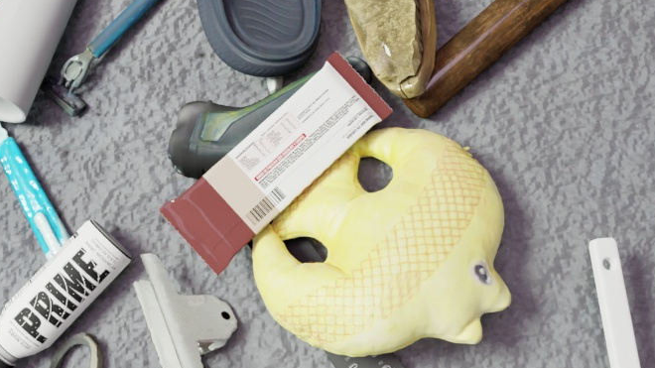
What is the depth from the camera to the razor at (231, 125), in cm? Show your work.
Opposite edges: (170, 161), (360, 58)
Actual size across the line of sight ~ 14.8 cm
Size in pixels = sqrt((360 - 170)**2 + (161 - 58)**2) = 216 px
Focal length ~ 910 px
Depth = focal length * actual size / size in pixels = 910 * 14.8 / 216 = 62.4 cm
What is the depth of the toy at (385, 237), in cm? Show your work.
Opposite edges: (253, 240), (501, 240)
Actual size across the line of sight ~ 15.4 cm
Size in pixels = 501 - 253 = 248 px
Depth = focal length * actual size / size in pixels = 910 * 15.4 / 248 = 56.5 cm
